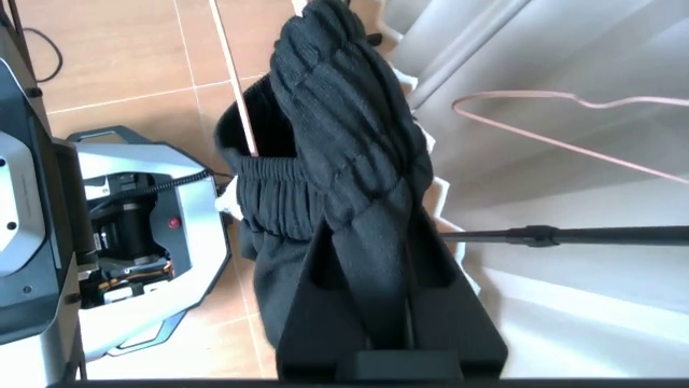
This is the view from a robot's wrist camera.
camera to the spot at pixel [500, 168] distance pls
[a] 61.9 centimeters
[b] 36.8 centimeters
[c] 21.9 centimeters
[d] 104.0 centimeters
d
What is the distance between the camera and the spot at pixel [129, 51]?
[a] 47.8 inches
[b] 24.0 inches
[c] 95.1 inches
a
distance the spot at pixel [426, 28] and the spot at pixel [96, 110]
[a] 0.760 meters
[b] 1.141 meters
b
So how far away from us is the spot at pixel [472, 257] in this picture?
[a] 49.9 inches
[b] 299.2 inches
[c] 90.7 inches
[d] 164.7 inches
a
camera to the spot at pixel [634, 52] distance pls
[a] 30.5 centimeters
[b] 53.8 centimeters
b
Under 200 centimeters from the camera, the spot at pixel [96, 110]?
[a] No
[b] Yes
b
